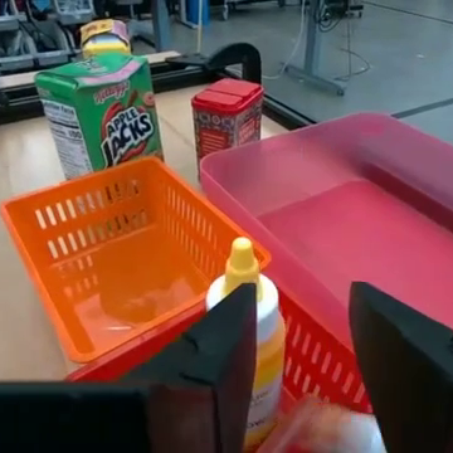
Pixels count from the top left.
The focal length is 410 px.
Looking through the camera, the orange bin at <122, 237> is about 12.6 inches away.
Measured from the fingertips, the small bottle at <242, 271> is 1.3 inches away.
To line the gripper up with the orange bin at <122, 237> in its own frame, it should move 4.8 inches left and 2.5 inches down.
